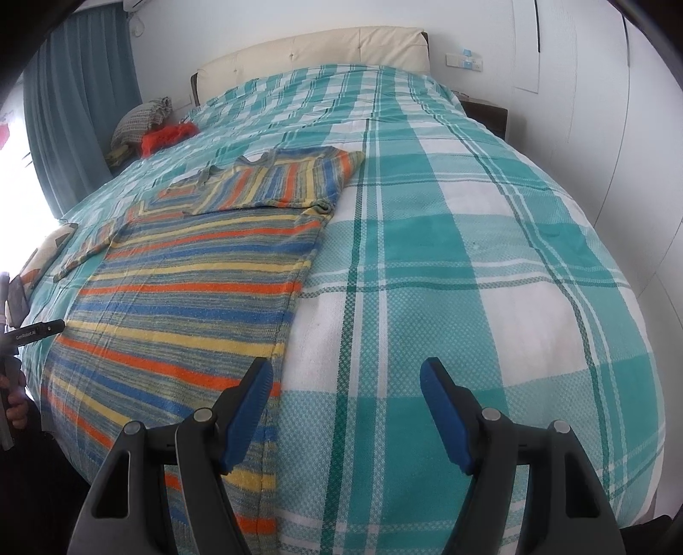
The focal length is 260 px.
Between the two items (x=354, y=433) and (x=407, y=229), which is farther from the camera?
(x=407, y=229)

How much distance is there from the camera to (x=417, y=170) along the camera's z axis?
0.32 m

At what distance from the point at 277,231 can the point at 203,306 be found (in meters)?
0.11

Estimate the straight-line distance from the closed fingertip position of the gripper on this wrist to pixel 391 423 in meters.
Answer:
0.04

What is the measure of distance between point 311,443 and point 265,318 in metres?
0.09

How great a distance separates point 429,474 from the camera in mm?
107

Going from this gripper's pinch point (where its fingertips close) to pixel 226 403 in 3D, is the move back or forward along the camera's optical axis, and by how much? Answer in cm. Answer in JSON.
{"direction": "back", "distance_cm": 5.0}

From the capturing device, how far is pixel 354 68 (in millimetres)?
1096

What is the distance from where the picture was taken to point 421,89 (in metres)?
1.02

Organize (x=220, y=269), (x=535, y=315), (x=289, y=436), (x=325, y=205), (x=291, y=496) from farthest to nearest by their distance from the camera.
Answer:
(x=325, y=205) > (x=220, y=269) > (x=535, y=315) > (x=289, y=436) > (x=291, y=496)

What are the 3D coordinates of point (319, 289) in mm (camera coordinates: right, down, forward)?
(-20, -3, 197)

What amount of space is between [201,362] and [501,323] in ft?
0.68

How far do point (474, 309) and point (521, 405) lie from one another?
0.07 m

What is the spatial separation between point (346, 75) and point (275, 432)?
1.58m

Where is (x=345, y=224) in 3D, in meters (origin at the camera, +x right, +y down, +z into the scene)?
(0.000, -0.069, 0.255)

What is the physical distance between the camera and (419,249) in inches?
8.49

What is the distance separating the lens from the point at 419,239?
224mm

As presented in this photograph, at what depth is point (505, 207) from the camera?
241mm

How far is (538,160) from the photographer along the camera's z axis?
1.09 metres

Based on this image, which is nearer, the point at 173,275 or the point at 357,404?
the point at 357,404

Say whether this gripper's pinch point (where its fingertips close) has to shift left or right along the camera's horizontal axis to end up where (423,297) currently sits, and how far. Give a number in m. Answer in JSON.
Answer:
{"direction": "right", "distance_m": 0.054}

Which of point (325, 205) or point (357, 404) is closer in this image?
point (357, 404)

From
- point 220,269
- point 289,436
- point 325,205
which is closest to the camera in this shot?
point 289,436

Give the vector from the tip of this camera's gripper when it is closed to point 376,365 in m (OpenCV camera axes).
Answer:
(0.017, 0.006, 0.021)

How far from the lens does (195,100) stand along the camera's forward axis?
4.630 feet

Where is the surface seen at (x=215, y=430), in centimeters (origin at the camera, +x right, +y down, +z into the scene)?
(-4.0, 4.2, 6.6)

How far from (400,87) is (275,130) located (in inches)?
33.63
